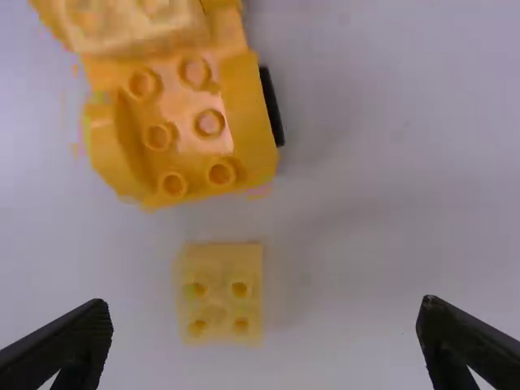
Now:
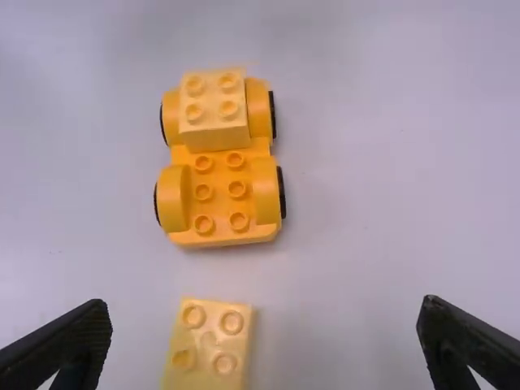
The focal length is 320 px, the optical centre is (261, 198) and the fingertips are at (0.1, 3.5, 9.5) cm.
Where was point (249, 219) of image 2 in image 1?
[235, 168]
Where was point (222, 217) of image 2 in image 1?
[197, 170]
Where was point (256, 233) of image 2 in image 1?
[247, 182]
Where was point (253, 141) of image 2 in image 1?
[212, 24]
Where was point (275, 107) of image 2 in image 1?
out of view
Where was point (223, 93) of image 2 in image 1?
out of view
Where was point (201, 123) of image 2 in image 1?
[115, 34]
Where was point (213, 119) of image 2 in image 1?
[133, 23]
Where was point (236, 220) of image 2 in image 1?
[218, 173]
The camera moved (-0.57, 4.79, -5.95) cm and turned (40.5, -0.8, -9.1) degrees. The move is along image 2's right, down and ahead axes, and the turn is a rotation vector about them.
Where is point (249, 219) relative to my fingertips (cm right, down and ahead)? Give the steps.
Same point in image 1: (235, 168)
Lens distortion: small
Without the rotation = (235, 168) rotated by (-40.5, 0.8, 9.1) degrees = (220, 417)
Parallax in y = 417 - 219 = 198 px
Pixels from centre = 417 - 198 = 219 px
Depth = (focal length · move down - pixels from centre · move ahead) / parallax = (320 · 4.79 - 219 · (-5.95)) / 198 = (1532.8 - (-1303.05)) / 198 = 2835.85 / 198 = 14.3 cm
Right of the camera = (x - centre x) · depth / focal length = (249 - 261) · 14.3 / 320 = -0.5 cm
Down from the camera = (y - centre y) · depth / focal length = (219 - 198) · 14.3 / 320 = 0.9 cm
From the fingertips = (right, down, depth) - fingertips = (-0.5, 0.9, 14.3) - (0.1, 3.5, 9.5) = (-0.6, -2.6, 4.8) cm
Between the fingers? no
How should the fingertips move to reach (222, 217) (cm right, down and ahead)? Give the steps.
Same point in image 1: (197, 170)
Lens distortion: small
Without the rotation = (197, 170) rotated by (-40.5, 0.8, 9.1) degrees = (174, 411)
Parallax in y = 411 - 217 = 194 px
Pixels from centre = 411 - 198 = 213 px
Depth = (focal length · move down - pixels from centre · move ahead) / parallax = (320 · 4.79 - 213 · (-5.95)) / 194 = (1532.8 - (-1267.35)) / 194 = 2800.15 / 194 = 14.4 cm
Right of the camera = (x - centre x) · depth / focal length = (222 - 261) · 14.4 / 320 = -1.8 cm
Down from the camera = (y - centre y) · depth / focal length = (217 - 198) · 14.4 / 320 = 0.9 cm
From the fingertips = (right, down, depth) - fingertips = (-1.8, 0.9, 14.4) - (0.1, 3.5, 9.5) = (-1.9, -2.6, 4.9) cm
Between the fingers? no
